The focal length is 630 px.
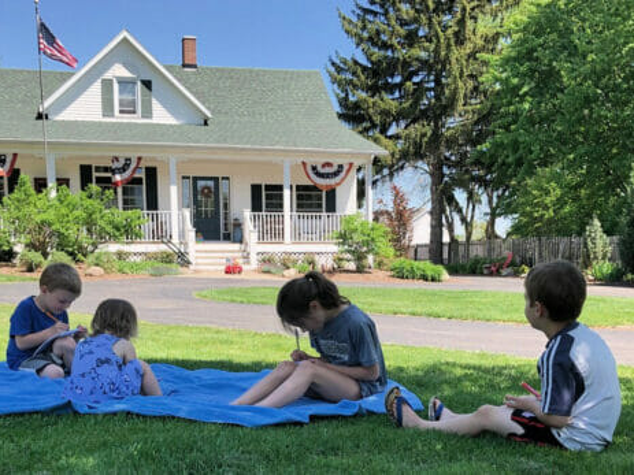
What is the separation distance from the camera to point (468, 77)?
3129 centimetres

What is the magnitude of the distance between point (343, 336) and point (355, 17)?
29311 millimetres

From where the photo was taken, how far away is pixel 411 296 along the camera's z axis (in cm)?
1286

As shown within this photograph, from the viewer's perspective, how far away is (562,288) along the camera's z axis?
9.73 ft

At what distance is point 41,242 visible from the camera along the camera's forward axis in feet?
54.4

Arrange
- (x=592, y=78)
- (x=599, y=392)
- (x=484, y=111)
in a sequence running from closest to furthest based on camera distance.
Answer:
(x=599, y=392) → (x=592, y=78) → (x=484, y=111)

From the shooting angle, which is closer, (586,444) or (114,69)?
(586,444)

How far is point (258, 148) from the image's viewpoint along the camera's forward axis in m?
20.2

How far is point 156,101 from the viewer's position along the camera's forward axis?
21.3m

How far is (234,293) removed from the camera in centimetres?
1275

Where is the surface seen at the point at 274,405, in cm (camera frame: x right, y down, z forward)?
(-26, 104, 385)

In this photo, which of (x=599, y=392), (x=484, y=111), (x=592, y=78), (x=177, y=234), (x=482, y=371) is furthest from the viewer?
(x=484, y=111)

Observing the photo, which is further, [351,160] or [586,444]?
[351,160]

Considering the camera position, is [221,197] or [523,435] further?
[221,197]

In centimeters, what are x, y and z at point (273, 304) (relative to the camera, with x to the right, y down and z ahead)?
(-79, 121, 1130)

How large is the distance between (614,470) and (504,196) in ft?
125

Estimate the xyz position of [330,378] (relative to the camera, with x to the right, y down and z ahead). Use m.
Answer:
(0.09, 0.89, 3.96)

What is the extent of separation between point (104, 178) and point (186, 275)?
637 cm

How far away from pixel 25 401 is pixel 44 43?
1677 cm

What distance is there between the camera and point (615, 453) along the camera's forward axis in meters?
3.07

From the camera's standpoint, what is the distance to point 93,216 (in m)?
16.7

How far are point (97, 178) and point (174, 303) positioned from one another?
11265 mm

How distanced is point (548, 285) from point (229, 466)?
1.71m
